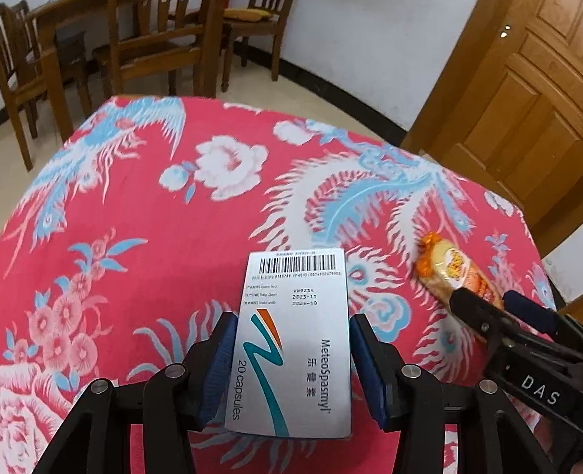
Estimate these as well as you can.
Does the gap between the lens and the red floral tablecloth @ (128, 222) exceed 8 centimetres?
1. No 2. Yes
2
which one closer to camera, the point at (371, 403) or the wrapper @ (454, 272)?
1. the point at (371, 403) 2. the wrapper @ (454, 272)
1
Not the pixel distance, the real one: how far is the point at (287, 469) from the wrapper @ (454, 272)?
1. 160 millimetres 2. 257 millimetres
1
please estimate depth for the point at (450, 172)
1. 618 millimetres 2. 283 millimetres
2
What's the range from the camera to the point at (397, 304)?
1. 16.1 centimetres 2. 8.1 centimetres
1
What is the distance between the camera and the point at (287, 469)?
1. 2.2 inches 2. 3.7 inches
2
